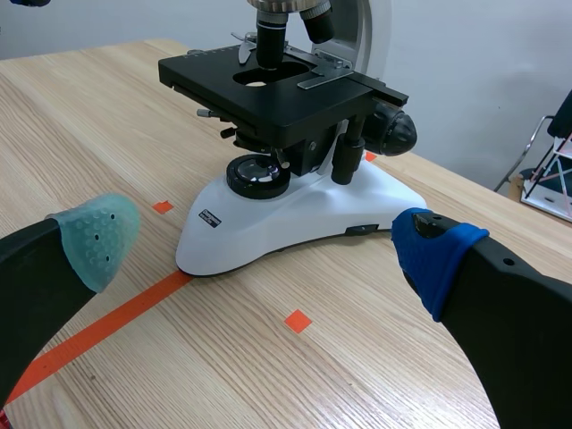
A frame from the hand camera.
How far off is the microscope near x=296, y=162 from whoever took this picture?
0.348 meters
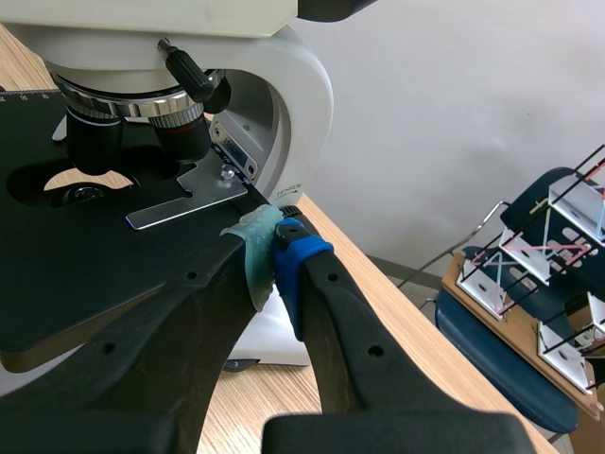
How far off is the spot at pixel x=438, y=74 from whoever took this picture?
1.109 meters
